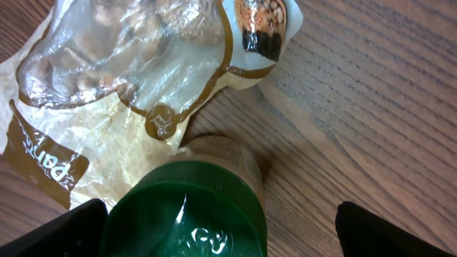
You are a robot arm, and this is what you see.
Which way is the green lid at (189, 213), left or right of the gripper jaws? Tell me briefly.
Left, I think.

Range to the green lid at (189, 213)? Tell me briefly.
Looks like 0.08 m.

